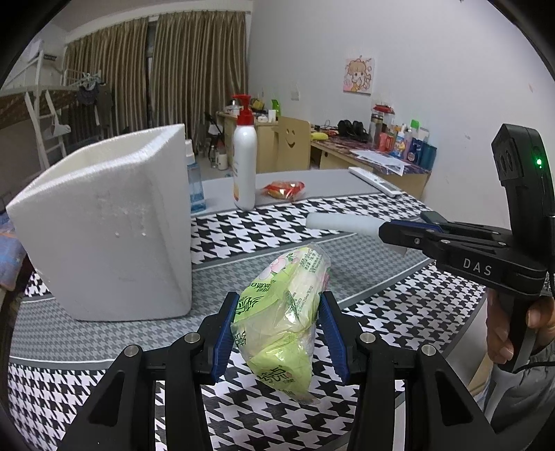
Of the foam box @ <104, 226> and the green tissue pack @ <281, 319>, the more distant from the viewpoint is the foam box.
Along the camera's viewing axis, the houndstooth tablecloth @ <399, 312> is 217 mm out.
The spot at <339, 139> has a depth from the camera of 1125 mm.
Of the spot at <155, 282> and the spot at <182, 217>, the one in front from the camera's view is the spot at <155, 282>.
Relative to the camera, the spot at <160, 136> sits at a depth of 157 mm.
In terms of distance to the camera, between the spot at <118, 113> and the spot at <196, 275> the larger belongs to the spot at <118, 113>.
